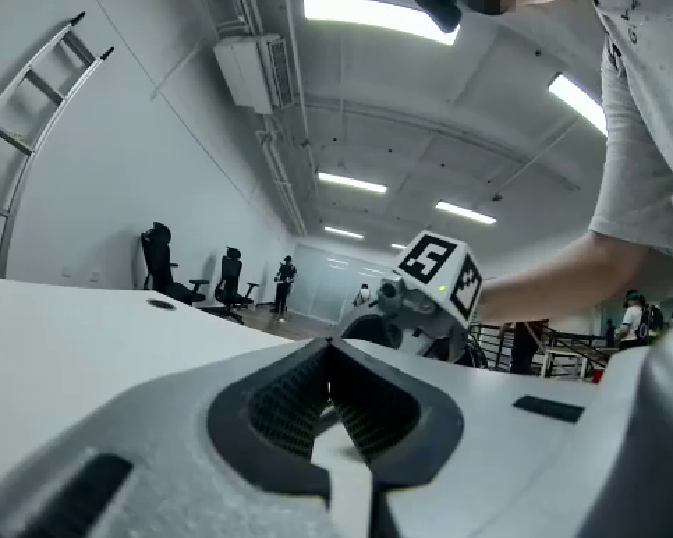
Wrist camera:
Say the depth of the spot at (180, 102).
About 147 centimetres
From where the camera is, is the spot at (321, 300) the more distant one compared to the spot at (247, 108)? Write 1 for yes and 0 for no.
1
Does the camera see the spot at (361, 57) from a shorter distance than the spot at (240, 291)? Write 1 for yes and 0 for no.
1
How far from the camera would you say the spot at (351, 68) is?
About 189 centimetres
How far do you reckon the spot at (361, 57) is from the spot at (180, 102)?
About 213 centimetres
